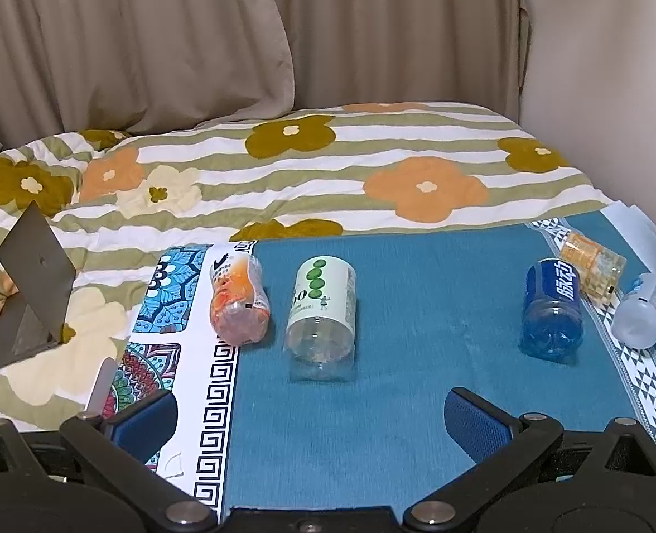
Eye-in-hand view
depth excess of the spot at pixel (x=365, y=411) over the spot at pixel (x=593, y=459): 280 mm
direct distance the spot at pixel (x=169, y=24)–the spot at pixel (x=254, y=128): 512 mm
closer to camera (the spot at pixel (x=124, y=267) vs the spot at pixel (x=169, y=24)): The spot at pixel (x=124, y=267)
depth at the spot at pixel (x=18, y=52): 1079 mm
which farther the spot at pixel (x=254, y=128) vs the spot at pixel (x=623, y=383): The spot at pixel (x=254, y=128)
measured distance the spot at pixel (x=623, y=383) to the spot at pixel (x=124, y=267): 909 mm
